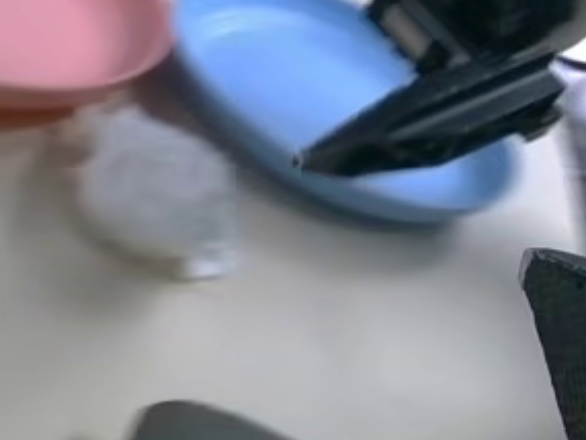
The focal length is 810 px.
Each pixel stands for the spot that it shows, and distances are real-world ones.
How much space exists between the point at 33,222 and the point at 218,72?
0.485ft

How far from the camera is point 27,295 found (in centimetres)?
25.0

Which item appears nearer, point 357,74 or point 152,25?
point 152,25

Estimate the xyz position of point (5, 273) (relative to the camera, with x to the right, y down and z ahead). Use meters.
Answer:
(-0.093, 0.018, 0.252)

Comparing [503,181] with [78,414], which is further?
[503,181]

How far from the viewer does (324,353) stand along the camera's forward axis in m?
0.294

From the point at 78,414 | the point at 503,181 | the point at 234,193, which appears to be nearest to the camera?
the point at 78,414

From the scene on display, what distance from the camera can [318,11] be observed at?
47.6 centimetres

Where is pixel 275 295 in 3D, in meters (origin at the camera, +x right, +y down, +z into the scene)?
(-0.007, 0.028, 0.304)

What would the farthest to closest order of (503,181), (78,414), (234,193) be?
(503,181)
(234,193)
(78,414)

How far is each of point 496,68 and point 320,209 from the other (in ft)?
0.395

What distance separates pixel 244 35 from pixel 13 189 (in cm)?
19.2

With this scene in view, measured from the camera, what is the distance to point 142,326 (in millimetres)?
264

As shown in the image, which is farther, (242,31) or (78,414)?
(242,31)

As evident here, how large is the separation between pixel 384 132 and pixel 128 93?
0.149 metres

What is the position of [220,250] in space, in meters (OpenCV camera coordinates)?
(-0.026, 0.011, 0.287)

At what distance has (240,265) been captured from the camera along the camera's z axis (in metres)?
0.308

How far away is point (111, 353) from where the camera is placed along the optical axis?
0.819 feet

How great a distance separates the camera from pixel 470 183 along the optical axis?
41.6cm

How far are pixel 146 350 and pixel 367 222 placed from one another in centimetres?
14.1

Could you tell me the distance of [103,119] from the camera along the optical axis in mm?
297

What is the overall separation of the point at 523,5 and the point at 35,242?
0.554 ft

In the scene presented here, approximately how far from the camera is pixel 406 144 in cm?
25.2
